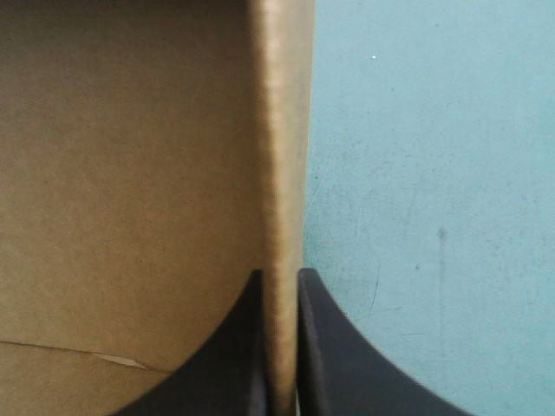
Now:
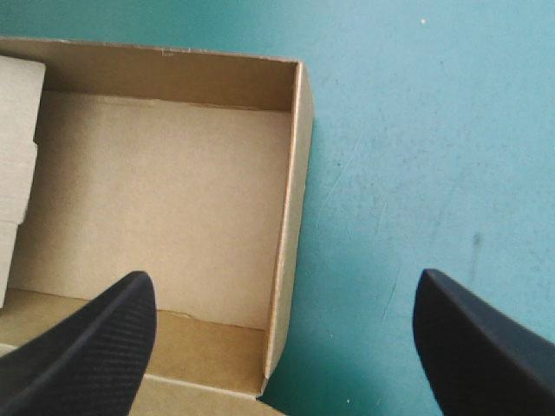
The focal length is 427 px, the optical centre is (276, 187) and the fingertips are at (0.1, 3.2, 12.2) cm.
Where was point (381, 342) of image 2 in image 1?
[373, 335]
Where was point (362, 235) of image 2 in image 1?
[343, 238]
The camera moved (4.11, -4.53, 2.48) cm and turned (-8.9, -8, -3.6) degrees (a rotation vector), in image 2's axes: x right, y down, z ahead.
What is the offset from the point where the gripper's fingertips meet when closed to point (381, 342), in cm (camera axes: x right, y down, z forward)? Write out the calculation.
Same point in image 1: (373, 335)
Lens distortion: small
With the camera's turn undone = (373, 335) rotated by (8.9, 8, 3.6) degrees = (425, 276)
Shift in y = 276 - 342 = -66 px
Pixels from centre = 276 - 187 = 89 px
Depth = (focal length * move down - pixels from centre * move ahead) / shift = (427 * (-4.53) - 89 * 2.48) / (-66) = (-1934.31 - 220.72) / (-66) = -2155.03 / (-66) = 32.7 cm
Right of the camera = (x - centre x) * depth / focal length = (381 - 276) * 32.7 / 427 = 8.0 cm
Down from the camera = (y - centre y) * depth / focal length = (342 - 187) * 32.7 / 427 = 11.9 cm
Offset = (right, down, depth) - fingertips = (8.0, 11.9, 32.7) - (0.1, 3.2, 12.2) = (7.9, 8.7, 20.5) cm
Between the fingers? no
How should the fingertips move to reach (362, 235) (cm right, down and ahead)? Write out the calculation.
Same point in image 1: (343, 238)
Lens distortion: small
With the camera's turn undone = (343, 238) rotated by (8.9, 8, 3.6) degrees = (404, 178)
Shift in y = 178 - 235 = -57 px
Pixels from centre = 178 - 187 = -9 px
Depth = (focal length * move down - pixels from centre * move ahead) / shift = (427 * (-4.53) - (-9) * 2.48) / (-57) = (-1934.31 - (-22.32)) / (-57) = -1911.99 / (-57) = 33.5 cm
Right of the camera = (x - centre x) * depth / focal length = (362 - 276) * 33.5 / 427 = 6.7 cm
Down from the camera = (y - centre y) * depth / focal length = (235 - 187) * 33.5 / 427 = 3.8 cm
Offset = (right, down, depth) - fingertips = (6.7, 3.8, 33.5) - (0.1, 3.2, 12.2) = (6.6, 0.6, 21.3) cm
Between the fingers? no
